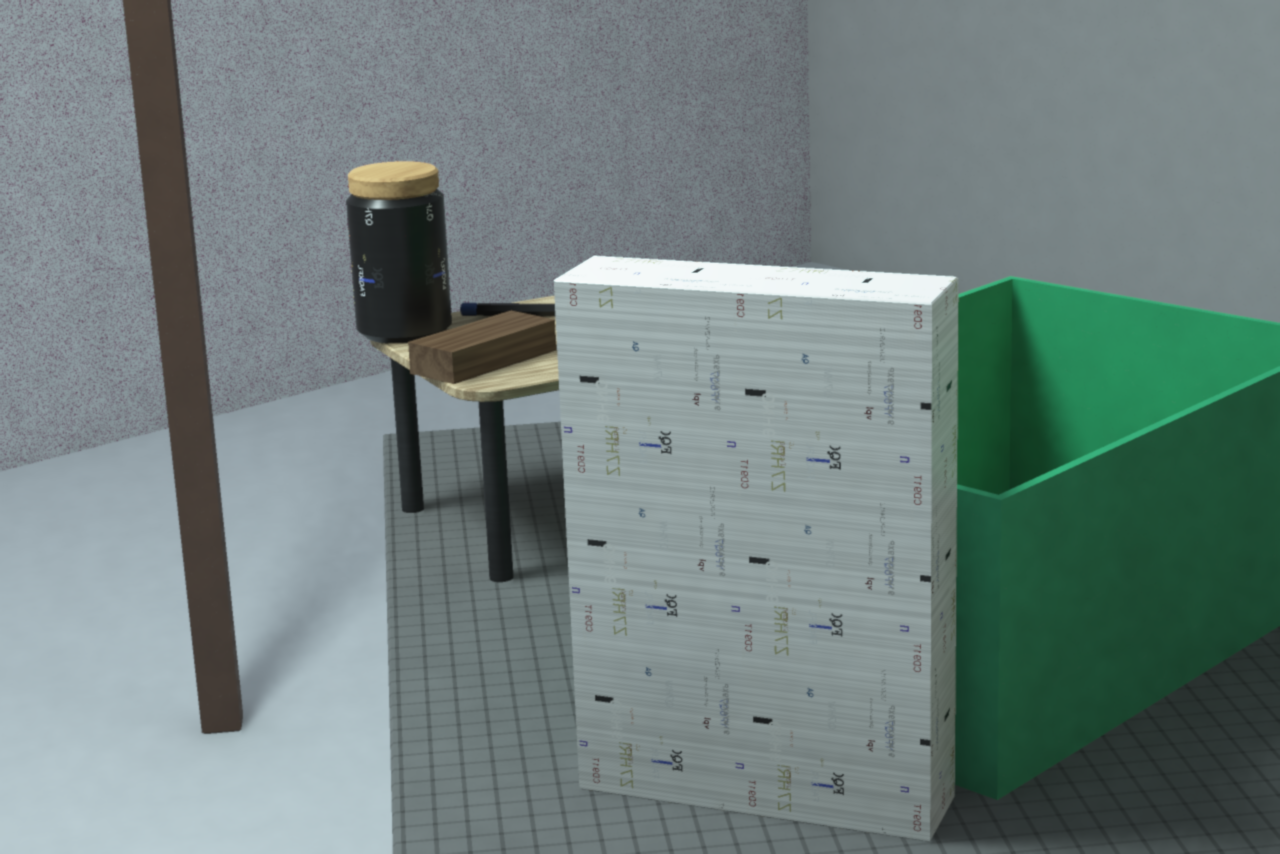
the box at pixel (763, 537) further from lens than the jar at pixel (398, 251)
no
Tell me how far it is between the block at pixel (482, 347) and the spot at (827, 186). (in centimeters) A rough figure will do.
388
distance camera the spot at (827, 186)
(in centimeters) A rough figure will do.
529
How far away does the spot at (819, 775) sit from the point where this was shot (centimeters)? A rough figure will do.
116
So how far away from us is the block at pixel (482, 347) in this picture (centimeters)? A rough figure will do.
148
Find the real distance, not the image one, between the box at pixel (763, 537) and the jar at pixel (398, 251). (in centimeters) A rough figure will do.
51
